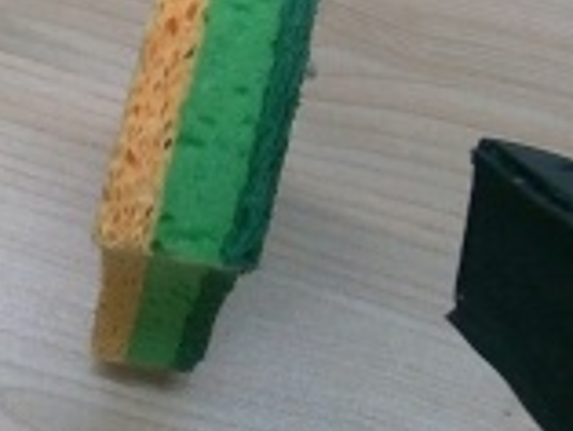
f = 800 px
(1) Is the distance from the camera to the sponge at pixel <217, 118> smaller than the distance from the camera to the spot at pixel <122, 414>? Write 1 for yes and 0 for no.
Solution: 1
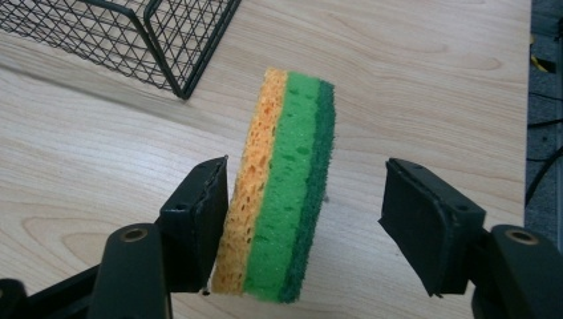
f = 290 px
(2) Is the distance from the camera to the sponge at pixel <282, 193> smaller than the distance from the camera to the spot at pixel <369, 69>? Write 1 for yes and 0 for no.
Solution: 1
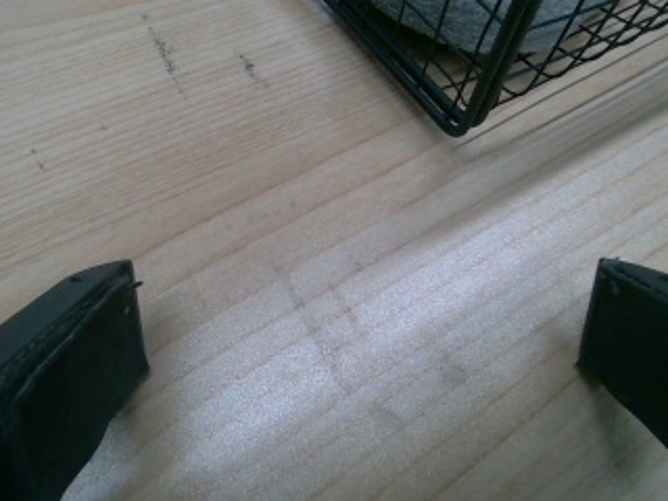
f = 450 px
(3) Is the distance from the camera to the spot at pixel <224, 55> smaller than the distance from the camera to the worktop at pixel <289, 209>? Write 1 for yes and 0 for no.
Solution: 0
